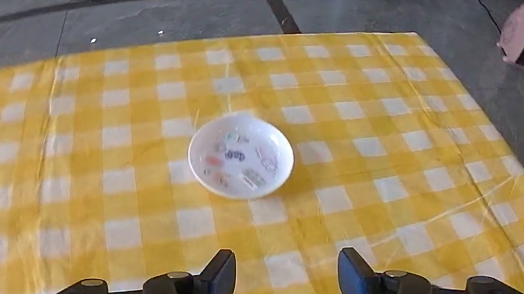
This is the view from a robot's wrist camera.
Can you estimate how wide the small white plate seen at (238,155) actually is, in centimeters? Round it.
Approx. 10 centimeters
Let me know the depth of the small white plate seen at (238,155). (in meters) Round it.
Approx. 0.38 meters
